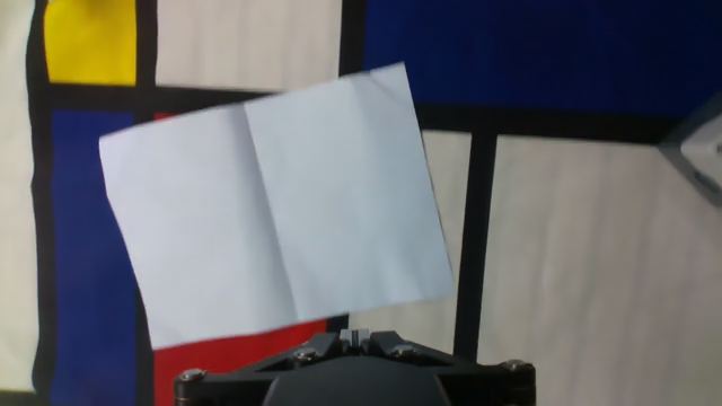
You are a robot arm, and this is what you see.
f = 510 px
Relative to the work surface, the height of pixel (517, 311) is 0.0 centimetres.
